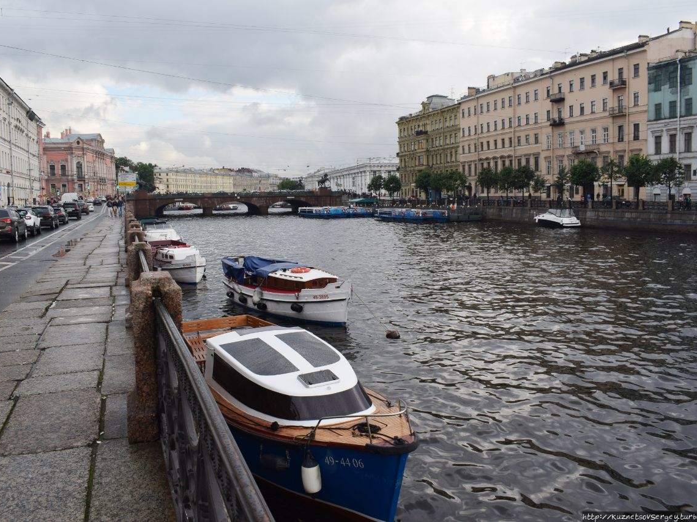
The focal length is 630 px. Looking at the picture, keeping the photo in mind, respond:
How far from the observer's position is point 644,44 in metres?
63.0

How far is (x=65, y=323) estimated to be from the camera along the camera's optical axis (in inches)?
425

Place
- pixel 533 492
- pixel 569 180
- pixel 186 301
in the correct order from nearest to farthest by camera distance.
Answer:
pixel 533 492
pixel 186 301
pixel 569 180

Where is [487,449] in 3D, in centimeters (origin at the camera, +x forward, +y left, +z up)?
(1041, -229, -312)

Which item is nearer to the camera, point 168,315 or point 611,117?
point 168,315

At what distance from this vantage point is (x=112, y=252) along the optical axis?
26.1 m

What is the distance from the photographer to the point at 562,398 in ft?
41.6

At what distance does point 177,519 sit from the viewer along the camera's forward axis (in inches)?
160

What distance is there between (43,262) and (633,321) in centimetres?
2015

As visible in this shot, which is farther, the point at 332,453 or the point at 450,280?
the point at 450,280

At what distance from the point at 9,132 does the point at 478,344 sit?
71.6 metres

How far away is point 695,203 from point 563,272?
87.1 feet

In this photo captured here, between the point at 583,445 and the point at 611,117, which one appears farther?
the point at 611,117

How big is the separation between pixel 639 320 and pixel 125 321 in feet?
50.8

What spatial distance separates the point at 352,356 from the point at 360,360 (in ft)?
1.63

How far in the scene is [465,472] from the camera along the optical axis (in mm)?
9651

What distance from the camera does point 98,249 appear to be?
27.7 m

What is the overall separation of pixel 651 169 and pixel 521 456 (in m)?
49.7

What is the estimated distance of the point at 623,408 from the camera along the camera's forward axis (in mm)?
12166

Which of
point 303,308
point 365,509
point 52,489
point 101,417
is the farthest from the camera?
point 303,308

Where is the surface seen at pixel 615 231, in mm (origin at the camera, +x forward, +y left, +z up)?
(52659, -22205, 2462)

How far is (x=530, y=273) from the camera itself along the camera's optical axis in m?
29.8

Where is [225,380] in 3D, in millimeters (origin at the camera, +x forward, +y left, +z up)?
(9298, 1830, -1780)
